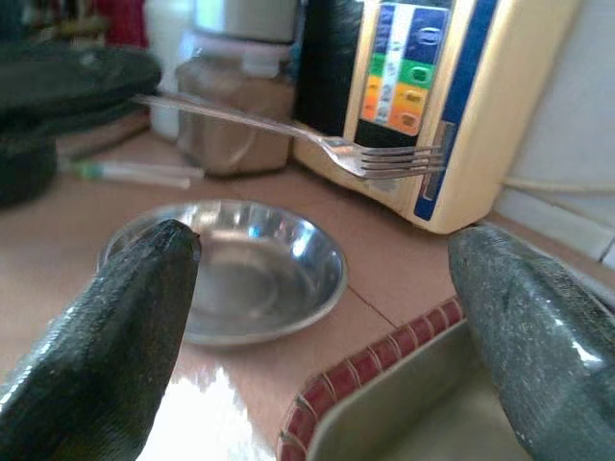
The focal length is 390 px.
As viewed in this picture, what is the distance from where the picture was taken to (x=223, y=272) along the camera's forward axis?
0.977 ft

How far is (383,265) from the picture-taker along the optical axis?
13.28 inches

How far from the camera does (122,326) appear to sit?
60 mm

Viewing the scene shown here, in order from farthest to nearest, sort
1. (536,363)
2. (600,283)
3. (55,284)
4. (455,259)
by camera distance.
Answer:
1. (600,283)
2. (55,284)
3. (455,259)
4. (536,363)

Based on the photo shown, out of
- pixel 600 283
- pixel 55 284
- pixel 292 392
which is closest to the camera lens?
pixel 292 392

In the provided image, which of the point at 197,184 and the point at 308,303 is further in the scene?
the point at 197,184

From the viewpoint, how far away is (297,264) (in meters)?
0.305

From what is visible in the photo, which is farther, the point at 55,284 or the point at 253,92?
the point at 253,92

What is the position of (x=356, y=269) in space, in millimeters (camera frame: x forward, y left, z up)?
(328, -42, -38)

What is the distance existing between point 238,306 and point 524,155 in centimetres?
36.4

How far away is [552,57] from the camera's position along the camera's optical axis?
0.332m

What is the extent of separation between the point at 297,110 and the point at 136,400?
0.422 m

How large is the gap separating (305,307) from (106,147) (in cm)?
36.5

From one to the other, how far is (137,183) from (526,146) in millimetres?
431

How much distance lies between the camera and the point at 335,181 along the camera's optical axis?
1.414 ft

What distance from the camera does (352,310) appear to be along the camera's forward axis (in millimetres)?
282

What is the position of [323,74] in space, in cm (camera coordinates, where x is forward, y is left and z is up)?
(40.8, -1.8, 16.1)

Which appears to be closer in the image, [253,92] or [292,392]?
[292,392]

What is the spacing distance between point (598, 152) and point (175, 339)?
1.471ft

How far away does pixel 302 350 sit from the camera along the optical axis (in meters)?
0.243

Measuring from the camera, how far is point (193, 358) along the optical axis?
0.226m

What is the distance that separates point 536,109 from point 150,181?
1.400ft

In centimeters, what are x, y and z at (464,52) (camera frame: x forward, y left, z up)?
(29.1, -12.1, 13.3)
